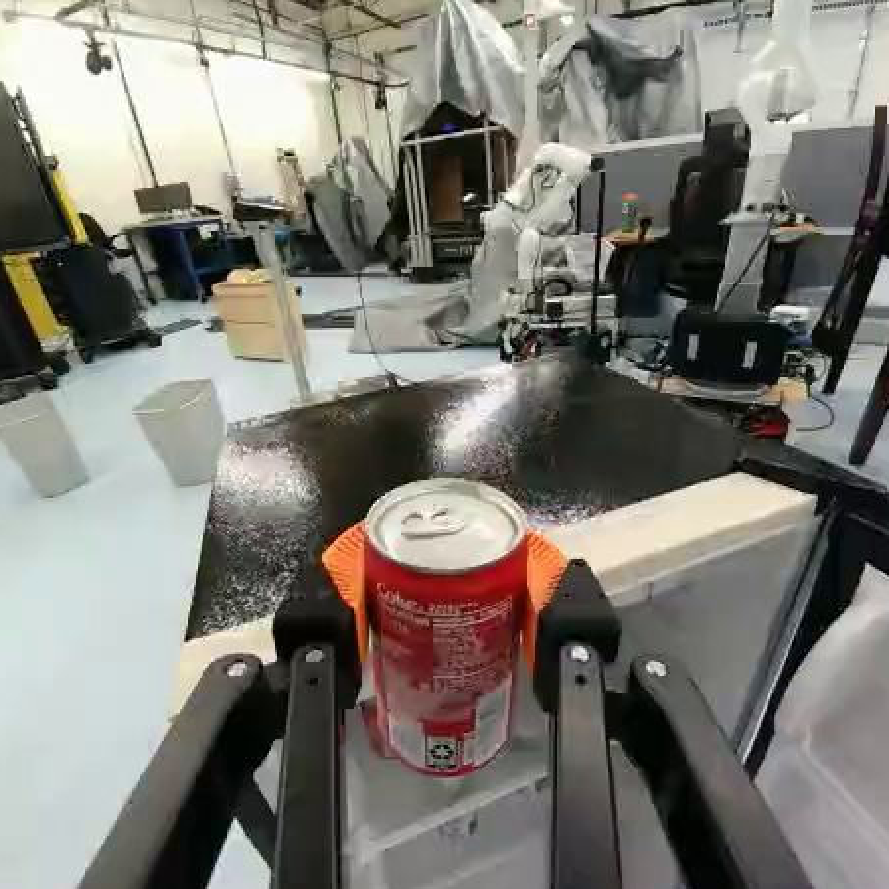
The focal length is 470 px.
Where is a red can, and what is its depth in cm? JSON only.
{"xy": [435, 678], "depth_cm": 16.2}
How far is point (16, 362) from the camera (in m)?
3.33
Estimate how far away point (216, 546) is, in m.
0.36
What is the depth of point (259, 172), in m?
7.03
